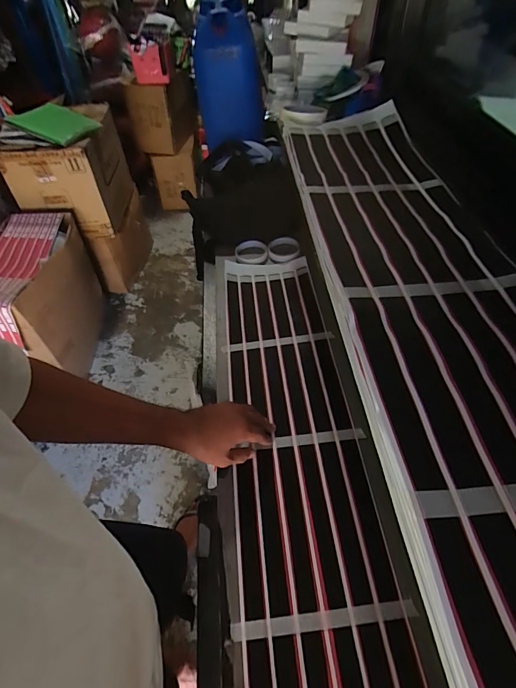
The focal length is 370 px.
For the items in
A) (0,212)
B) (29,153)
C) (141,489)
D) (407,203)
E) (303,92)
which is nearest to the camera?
(407,203)

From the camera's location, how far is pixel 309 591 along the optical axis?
0.49 m

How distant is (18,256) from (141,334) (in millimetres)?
623

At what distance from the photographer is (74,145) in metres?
1.55

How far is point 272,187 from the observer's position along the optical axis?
0.90 m

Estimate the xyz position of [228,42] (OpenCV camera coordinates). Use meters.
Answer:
(-0.081, -0.817, 1.003)

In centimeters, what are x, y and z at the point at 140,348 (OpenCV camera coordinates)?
(-59.5, 2.3, 186.9)

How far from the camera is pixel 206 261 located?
40.21 inches

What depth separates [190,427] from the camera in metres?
0.51

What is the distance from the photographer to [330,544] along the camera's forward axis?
53.7 cm

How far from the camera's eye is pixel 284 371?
74.3 centimetres

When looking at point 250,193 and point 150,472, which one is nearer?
point 250,193

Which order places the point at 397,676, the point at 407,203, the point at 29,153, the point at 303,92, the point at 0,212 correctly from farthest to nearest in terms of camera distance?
the point at 0,212, the point at 29,153, the point at 303,92, the point at 407,203, the point at 397,676

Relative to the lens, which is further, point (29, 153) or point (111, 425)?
point (29, 153)

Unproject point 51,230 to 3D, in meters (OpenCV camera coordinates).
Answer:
(-0.915, -0.505, 1.640)

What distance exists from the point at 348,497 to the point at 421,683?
0.721 feet

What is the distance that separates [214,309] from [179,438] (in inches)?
16.68

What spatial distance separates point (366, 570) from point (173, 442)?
319 mm

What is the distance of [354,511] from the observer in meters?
0.56

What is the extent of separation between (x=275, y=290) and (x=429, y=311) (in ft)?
1.71

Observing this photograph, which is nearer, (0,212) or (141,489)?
(141,489)

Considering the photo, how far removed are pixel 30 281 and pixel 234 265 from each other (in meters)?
0.94

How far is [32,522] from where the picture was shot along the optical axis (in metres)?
0.26
